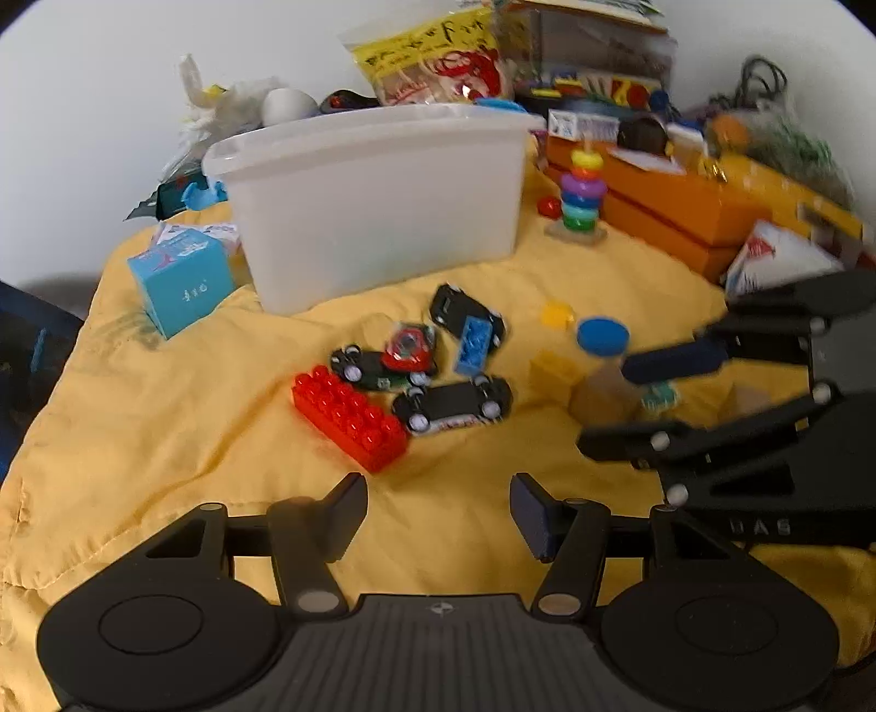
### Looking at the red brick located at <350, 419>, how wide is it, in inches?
Around 1.2 inches across.

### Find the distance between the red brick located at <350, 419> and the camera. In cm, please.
Depth: 20.0 centimetres.

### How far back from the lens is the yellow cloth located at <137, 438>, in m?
Around 0.205 metres.

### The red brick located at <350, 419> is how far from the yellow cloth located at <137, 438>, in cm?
Just about 14.7 centimetres.

